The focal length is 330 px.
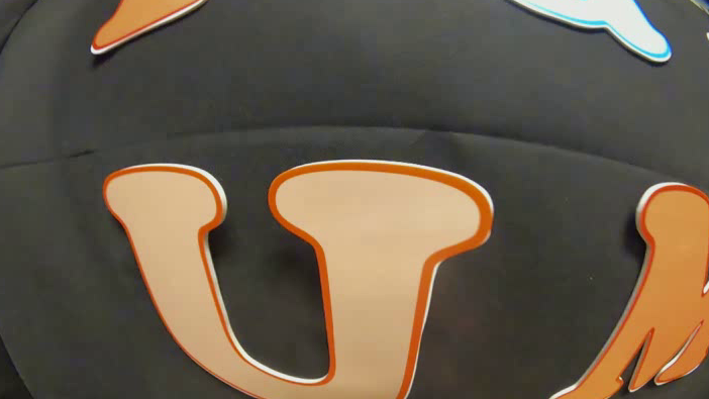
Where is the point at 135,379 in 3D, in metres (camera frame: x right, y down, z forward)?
(-0.284, 0.242, 0.282)

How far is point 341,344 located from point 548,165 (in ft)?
0.764

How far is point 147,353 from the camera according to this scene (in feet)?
0.935

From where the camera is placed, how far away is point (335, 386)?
256 millimetres

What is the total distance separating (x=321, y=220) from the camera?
0.216 meters

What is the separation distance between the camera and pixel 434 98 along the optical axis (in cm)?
21.9

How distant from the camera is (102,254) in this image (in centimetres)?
27.2

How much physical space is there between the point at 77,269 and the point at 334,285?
0.306 metres

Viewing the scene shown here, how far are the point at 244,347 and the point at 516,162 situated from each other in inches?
11.93

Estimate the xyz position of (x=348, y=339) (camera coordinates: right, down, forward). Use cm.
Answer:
(-0.4, 12.9, 24.1)

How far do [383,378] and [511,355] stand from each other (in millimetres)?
123

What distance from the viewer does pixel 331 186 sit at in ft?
0.686

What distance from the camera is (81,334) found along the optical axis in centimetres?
26.0

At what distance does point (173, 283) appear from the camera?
0.874 feet

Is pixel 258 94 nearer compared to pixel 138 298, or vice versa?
pixel 258 94

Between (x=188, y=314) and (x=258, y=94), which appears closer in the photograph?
(x=258, y=94)

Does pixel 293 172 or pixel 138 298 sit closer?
pixel 293 172

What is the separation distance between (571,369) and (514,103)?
295 millimetres

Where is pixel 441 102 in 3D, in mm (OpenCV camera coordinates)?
(61, -81, 219)

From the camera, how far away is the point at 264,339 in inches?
10.54
